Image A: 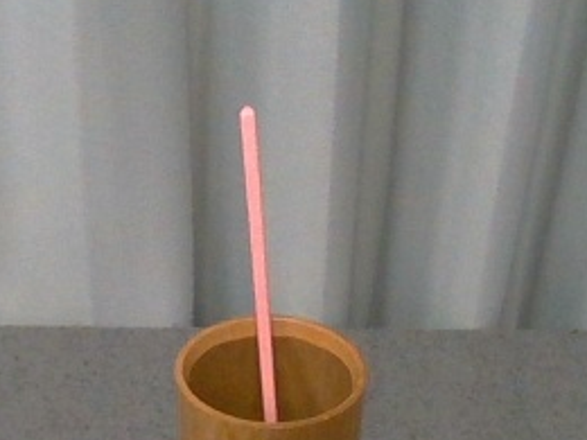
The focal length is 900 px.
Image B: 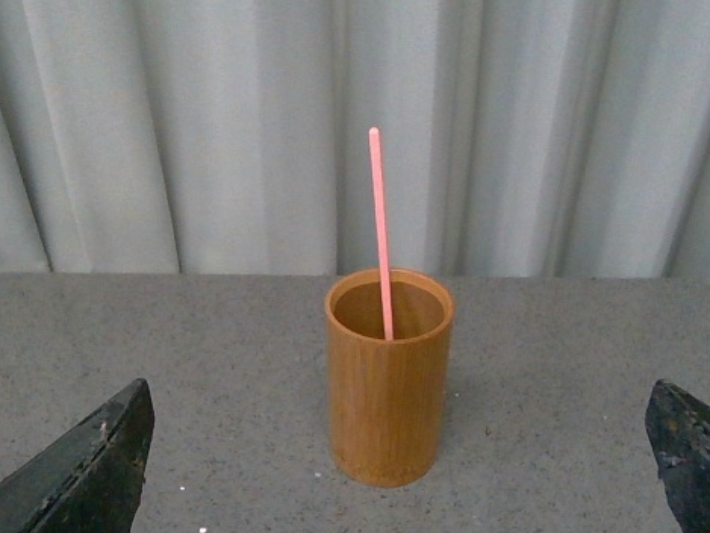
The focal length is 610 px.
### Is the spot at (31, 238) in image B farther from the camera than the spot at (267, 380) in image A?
Yes.

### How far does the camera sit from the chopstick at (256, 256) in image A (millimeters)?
411

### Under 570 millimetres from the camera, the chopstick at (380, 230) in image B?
Yes.

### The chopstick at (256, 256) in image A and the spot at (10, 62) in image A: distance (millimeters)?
253

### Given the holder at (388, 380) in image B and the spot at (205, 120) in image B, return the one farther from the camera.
spot at (205, 120) in image B

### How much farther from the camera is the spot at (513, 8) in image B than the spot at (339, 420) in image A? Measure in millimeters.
193

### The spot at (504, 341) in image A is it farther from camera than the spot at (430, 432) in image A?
Yes.

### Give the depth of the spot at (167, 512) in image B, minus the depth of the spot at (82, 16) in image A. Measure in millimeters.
-135

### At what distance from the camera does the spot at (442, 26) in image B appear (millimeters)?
524

